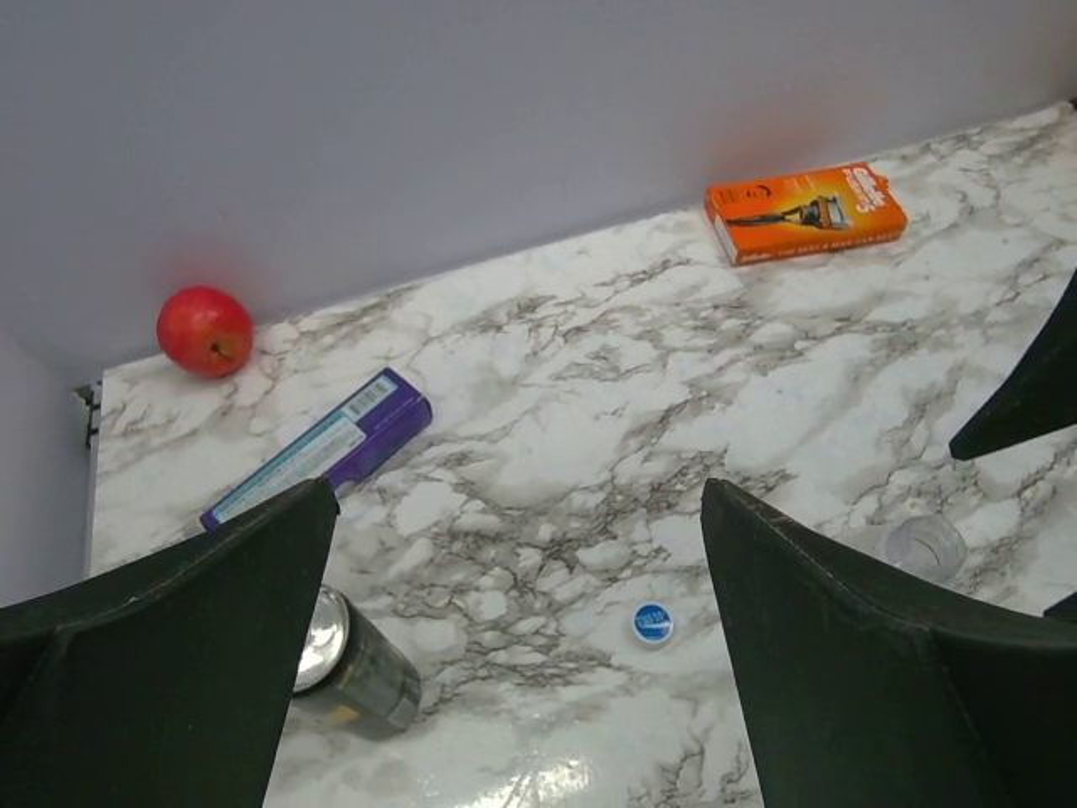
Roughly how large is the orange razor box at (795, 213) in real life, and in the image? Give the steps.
Real span ≈ 18.5 cm
Edges: (716, 227), (893, 198)
Span in the image = √((893 - 716)² + (227 - 198)²) = 179 px
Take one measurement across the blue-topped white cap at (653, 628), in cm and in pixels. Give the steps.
Real span ≈ 2.8 cm
Edges: (653, 603), (653, 645)
Span in the image = 645 - 603 = 42 px
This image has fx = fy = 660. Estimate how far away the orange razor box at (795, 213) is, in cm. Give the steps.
Distance = focal length × real span / span in the image = 660 × 18.5 / 179 = 68.2 cm
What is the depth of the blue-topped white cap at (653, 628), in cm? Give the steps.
Distance = focal length × real span / span in the image = 660 × 2.8 / 42 = 44.0 cm
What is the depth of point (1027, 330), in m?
0.587
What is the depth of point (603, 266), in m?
0.667
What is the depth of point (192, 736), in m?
0.091
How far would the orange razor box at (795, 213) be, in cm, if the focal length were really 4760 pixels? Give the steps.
Distance = focal length × real span / span in the image = 4760 × 18.5 / 179 = 492.0 cm
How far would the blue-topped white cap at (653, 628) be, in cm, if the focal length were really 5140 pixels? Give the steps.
Distance = focal length × real span / span in the image = 5140 × 2.8 / 42 = 342.7 cm
